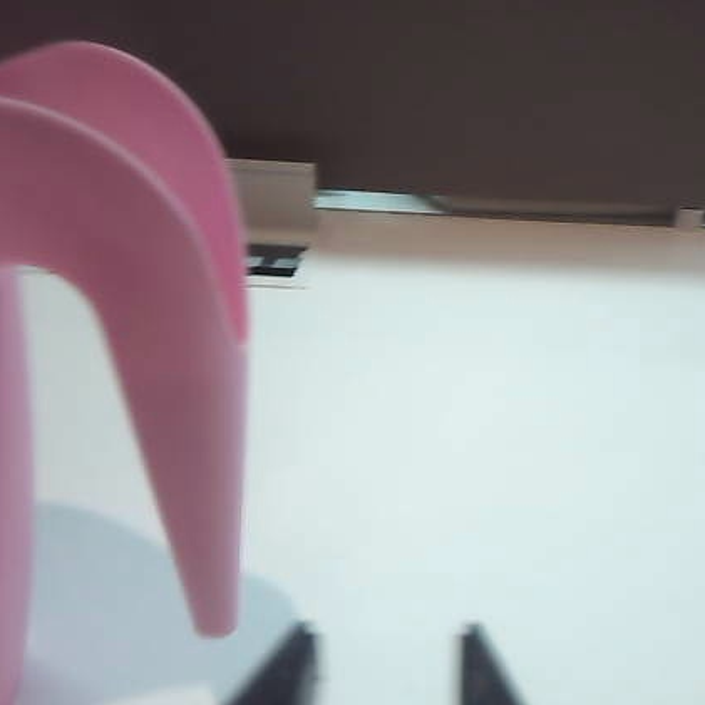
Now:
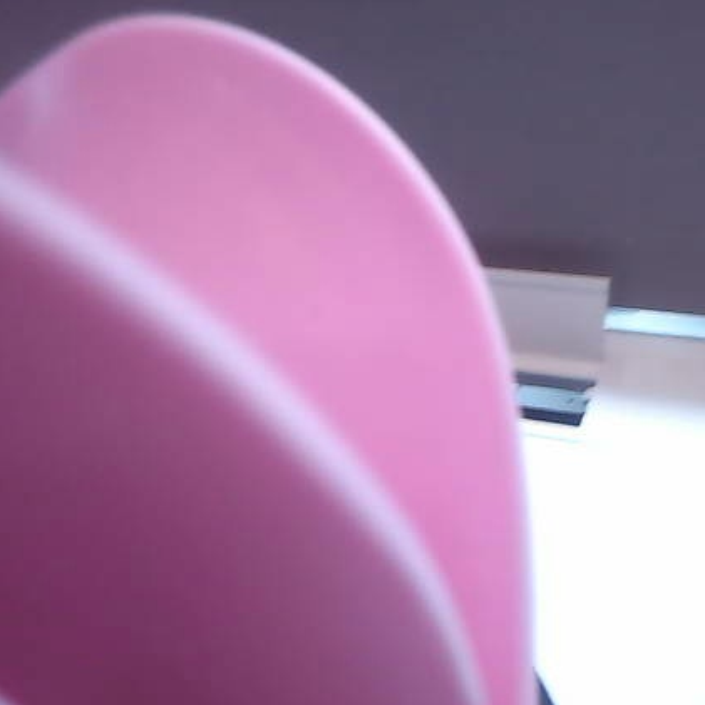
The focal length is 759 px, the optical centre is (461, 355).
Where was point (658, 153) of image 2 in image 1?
[342, 61]
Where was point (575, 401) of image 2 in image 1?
[291, 260]
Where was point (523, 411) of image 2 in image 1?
[254, 270]
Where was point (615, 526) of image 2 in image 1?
[314, 335]
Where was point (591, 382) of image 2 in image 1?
[304, 247]
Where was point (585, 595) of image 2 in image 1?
[289, 374]
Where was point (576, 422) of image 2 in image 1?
[290, 274]
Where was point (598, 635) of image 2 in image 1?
[296, 393]
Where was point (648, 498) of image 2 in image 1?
[340, 317]
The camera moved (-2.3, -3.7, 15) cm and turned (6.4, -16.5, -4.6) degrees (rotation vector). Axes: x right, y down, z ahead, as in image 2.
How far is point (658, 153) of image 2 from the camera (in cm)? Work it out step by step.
In image 1: (342, 61)
Lens distortion: small
Corrected for the turn = (342, 61) rotated by (-6.4, 16.5, 4.6) degrees = (582, 155)
Shift in x = 582 − 658 = -76 px
Pixels from centre = 582 − 461 = 121 px
Depth = (focal length × move right − pixels from centre × move ahead) / shift = (759 × (-2.3) − 121 × 15) / (-76) = (-1745.7 − 1815) / (-76) = -3560.7 / (-76) = 46.9 cm
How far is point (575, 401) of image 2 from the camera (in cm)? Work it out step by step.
In image 1: (291, 260)
Lens distortion: small
Corrected for the turn = (291, 260) rotated by (-6.4, 16.5, 4.6) degrees = (517, 343)
Shift in x = 517 − 575 = -58 px
Pixels from centre = 517 − 461 = 56 px
Depth = (focal length × move right − pixels from centre × move ahead) / shift = (759 × (-2.3) − 56 × 15) / (-58) = (-1745.7 − 840) / (-58) = -2585.7 / (-58) = 44.6 cm
